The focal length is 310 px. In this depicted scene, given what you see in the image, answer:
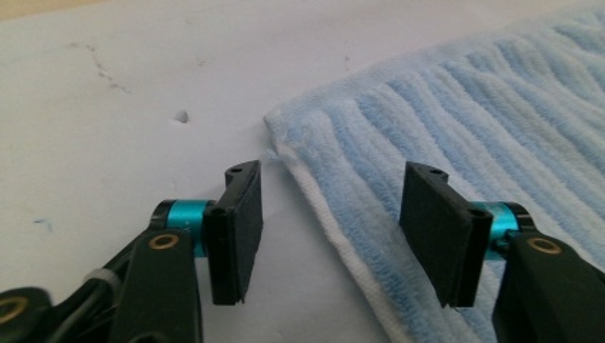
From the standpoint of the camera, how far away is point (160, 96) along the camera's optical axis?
13.4 centimetres

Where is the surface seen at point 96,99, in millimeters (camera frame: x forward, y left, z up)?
(130, 87, 31)

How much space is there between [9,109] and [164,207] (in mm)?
102

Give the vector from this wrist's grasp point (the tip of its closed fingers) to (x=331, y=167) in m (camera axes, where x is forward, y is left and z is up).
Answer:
(0.010, -0.001, 0.003)

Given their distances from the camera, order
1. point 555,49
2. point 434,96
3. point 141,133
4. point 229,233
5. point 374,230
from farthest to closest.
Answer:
1. point 555,49
2. point 434,96
3. point 141,133
4. point 374,230
5. point 229,233

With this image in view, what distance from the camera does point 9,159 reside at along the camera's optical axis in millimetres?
113

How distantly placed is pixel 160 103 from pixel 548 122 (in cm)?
17.8

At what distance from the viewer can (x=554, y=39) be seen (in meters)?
0.175

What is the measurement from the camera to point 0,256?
9.6 centimetres

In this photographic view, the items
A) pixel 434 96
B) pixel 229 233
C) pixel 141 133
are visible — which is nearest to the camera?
pixel 229 233

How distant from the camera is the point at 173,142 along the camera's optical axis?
122 millimetres

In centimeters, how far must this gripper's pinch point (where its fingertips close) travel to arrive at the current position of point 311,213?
1.5

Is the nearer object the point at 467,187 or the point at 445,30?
the point at 467,187

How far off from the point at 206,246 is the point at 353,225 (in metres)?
0.056

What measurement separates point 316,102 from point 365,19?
0.074 metres

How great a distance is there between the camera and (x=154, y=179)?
113 millimetres

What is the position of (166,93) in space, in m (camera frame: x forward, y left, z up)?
(0.135, 0.060, 0.034)

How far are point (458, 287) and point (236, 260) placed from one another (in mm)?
51

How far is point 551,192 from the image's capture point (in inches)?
4.95

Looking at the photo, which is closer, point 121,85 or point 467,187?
point 467,187

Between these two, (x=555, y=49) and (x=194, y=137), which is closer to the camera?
(x=194, y=137)

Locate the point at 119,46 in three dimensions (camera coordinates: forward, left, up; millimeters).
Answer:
(148, 88, 60)

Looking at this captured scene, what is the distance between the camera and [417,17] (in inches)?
7.13

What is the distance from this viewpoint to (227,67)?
146 mm

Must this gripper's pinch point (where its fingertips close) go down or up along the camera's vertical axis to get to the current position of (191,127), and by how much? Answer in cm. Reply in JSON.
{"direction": "up", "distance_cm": 2.0}

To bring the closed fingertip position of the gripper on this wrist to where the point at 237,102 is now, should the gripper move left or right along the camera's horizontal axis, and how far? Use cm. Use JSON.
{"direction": "left", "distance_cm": 3.8}

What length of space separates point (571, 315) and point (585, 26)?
8.35 inches
